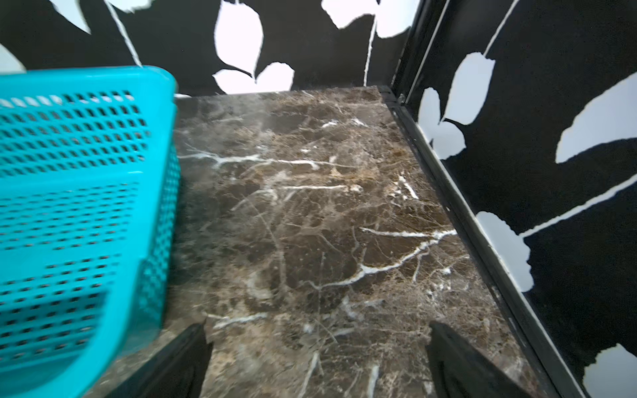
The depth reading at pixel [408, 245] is 25.9 cm.
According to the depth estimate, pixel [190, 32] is 34.4 cm from the camera.
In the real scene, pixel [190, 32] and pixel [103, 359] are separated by 40.8 cm, point to point.
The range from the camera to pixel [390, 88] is 46.9 cm.
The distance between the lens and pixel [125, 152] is 26.7 cm.
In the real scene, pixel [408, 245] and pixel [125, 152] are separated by 35.0 cm, point to point.
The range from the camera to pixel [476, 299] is 23.1 cm.
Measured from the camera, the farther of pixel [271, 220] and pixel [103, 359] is pixel [271, 220].
